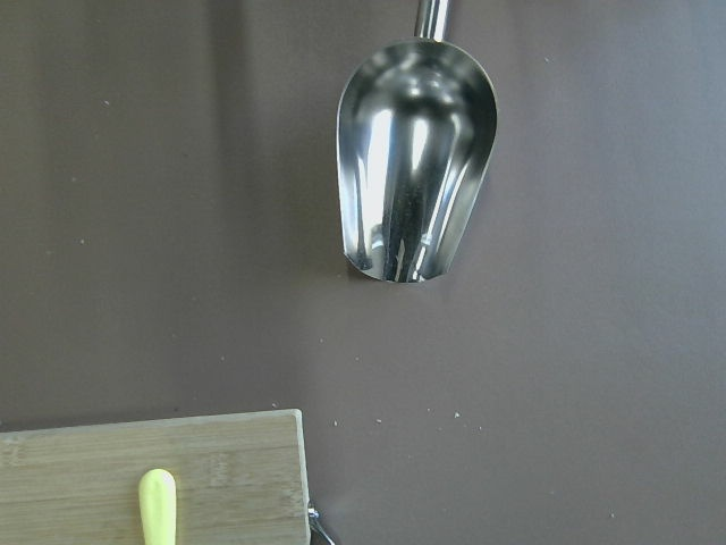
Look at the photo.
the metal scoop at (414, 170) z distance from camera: 33.0 cm
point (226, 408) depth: 34.9 cm
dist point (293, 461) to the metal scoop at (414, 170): 19.9 cm
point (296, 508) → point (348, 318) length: 12.4 cm
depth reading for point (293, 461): 33.2 cm
